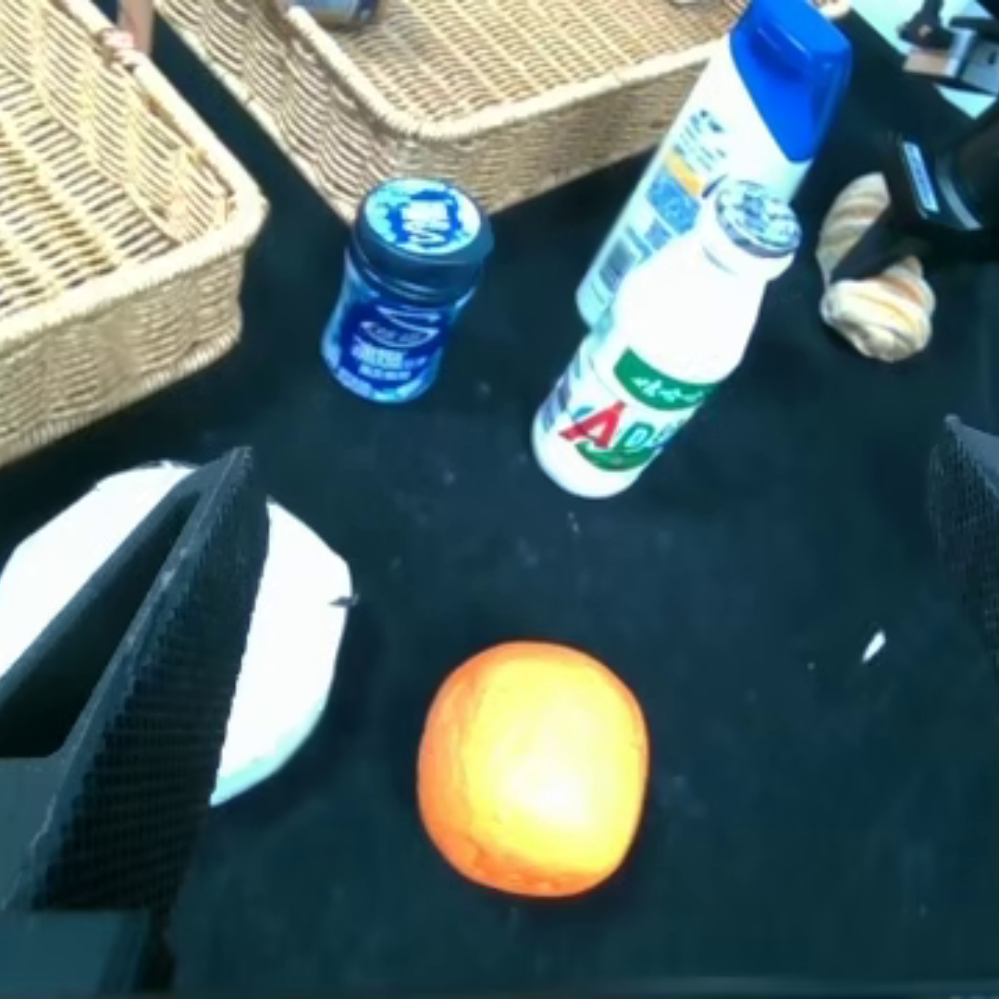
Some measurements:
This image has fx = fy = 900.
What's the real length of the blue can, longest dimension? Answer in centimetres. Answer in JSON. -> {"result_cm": 9.2}
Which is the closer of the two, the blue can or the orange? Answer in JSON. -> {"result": "orange"}
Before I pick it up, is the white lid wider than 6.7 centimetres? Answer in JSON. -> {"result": false}
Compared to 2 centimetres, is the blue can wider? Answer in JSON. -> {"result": true}
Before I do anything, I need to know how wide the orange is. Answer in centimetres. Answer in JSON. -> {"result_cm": 6.7}
